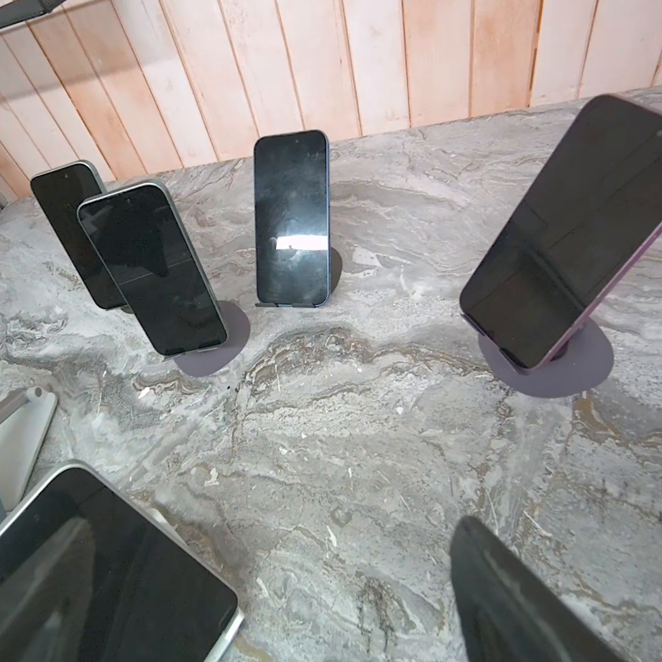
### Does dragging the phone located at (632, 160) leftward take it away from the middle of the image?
no

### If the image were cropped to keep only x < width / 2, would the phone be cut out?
yes

